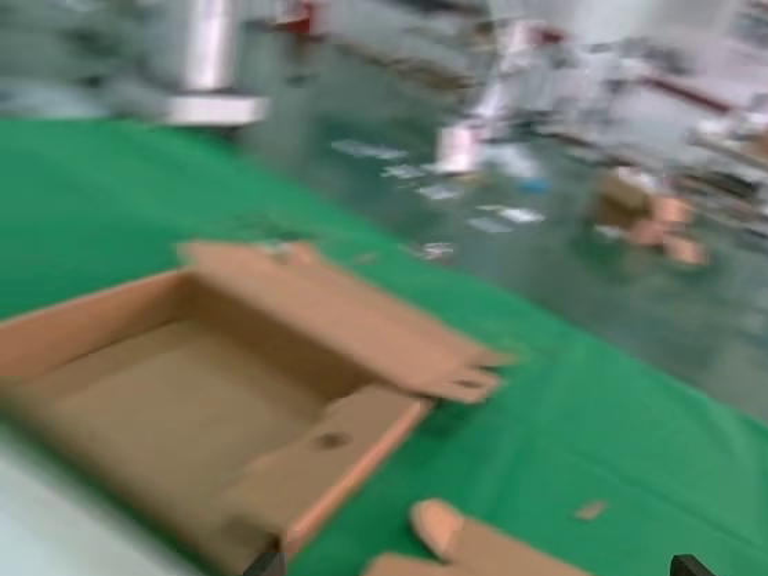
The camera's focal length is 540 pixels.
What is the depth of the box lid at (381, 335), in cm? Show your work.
Real size ≈ 32.9 cm
Endpoints: (206, 241), (489, 393)
Apparent size = √((489 − 206)² + (393 − 241)²) = 321 px
Depth = focal length × real size ÷ apparent size = 540 × 32.9 ÷ 321 = 55.3 cm
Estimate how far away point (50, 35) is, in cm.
365.2
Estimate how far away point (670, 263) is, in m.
4.05
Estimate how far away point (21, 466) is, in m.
0.32
